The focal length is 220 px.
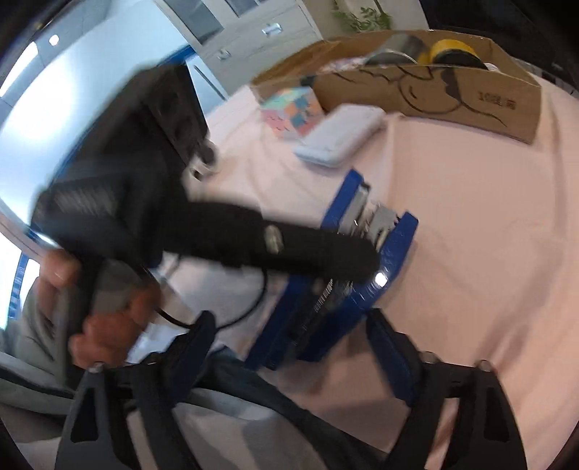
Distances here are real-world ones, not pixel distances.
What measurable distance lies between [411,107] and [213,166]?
30.7 cm

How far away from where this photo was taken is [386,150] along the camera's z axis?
0.193 m

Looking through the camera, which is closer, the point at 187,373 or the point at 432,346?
the point at 187,373

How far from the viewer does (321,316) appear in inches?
5.06

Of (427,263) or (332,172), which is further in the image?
(332,172)

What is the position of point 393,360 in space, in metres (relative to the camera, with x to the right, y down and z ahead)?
(0.043, 0.048, 0.078)

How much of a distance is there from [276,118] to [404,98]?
16.7 cm

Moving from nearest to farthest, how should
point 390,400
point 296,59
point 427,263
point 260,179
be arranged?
point 390,400
point 427,263
point 260,179
point 296,59

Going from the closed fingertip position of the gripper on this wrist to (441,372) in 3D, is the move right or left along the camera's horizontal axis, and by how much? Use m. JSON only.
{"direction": "right", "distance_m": 0.055}

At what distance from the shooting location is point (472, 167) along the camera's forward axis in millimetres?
140

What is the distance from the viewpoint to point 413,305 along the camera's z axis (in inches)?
4.97

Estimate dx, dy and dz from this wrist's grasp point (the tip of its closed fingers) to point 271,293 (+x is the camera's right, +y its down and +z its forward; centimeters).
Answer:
(-1.7, 0.3, 5.7)

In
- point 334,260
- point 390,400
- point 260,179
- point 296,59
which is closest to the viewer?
point 334,260

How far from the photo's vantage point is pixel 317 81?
24.0 centimetres

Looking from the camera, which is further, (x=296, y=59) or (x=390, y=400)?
(x=296, y=59)

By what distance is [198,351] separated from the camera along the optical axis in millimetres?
87

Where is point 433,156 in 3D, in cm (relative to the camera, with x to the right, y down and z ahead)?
(13.4, -8.5, 16.5)

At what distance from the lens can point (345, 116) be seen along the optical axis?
23.2 centimetres

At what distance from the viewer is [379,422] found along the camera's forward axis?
100mm

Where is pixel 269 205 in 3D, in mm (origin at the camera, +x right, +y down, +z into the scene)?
(-22, -44, 234)

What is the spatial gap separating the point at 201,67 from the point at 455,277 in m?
1.791

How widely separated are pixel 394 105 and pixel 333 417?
0.321 metres

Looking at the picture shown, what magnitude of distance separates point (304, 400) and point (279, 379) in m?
0.025

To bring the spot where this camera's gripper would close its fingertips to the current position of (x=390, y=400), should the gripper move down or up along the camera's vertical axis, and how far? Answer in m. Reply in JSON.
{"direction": "down", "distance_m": 0.059}

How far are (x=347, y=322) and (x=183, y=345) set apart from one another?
0.296ft

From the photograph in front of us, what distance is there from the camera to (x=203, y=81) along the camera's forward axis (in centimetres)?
123.6

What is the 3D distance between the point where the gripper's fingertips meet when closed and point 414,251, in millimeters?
94
